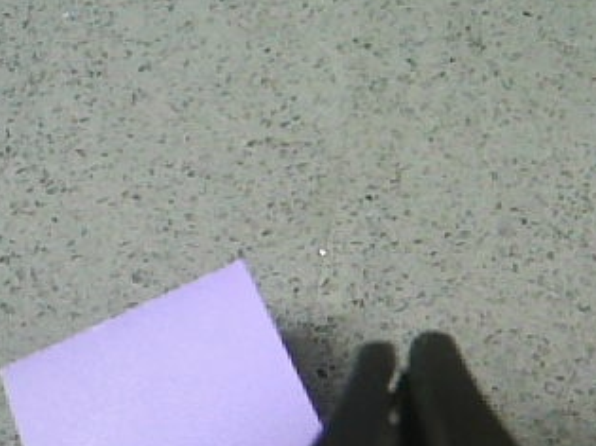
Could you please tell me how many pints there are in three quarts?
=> There are six pints in three quarts.
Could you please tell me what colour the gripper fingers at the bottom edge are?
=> The gripper fingers are dark grey or black.
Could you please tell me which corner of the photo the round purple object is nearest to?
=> It's straight-edged, not round, and nearest the bottom left.
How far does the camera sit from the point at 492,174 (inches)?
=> 12.2 inches.
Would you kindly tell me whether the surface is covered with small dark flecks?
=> Yes, it is speckled.
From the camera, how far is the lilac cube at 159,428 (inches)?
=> 8.7 inches.
